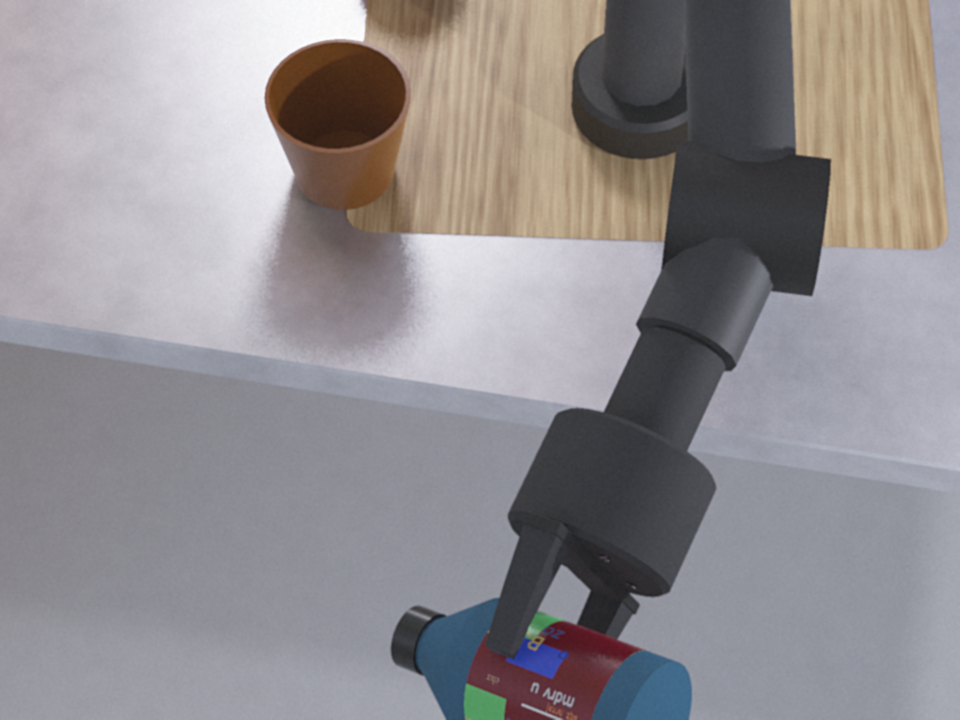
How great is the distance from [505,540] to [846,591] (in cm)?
32.2

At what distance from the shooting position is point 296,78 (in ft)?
4.51

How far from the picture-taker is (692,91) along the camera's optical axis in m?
1.06

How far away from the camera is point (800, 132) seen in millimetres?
1423

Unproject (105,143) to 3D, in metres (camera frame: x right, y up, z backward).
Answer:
(-0.240, 0.139, -1.423)

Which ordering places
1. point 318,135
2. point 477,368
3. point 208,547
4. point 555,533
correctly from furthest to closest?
point 208,547 → point 318,135 → point 477,368 → point 555,533

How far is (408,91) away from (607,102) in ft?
0.43

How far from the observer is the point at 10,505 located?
212.2 cm

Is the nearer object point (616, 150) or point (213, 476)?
point (616, 150)

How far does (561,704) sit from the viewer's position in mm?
948

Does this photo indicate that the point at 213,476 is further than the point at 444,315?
Yes

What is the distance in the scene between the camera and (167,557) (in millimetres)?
2091

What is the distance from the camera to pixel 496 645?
964 mm

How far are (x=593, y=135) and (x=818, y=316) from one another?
0.19 meters

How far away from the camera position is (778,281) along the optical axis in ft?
3.41

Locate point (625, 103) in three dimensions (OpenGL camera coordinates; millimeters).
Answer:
(91, 161, -1392)

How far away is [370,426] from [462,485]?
11.2cm
